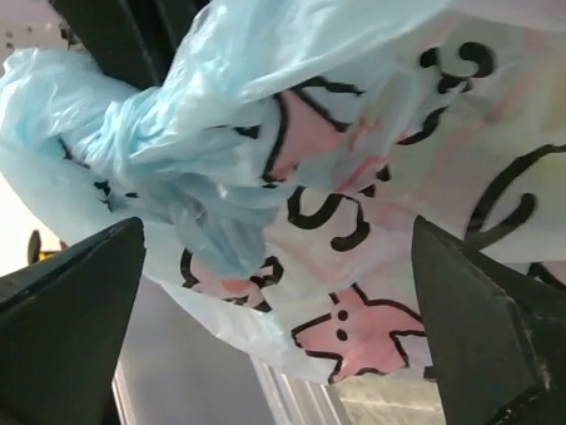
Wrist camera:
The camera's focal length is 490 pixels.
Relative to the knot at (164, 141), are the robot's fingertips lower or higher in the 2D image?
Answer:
Lower
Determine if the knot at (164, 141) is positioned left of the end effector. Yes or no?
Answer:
Yes
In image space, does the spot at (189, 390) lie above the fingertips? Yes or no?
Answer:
No
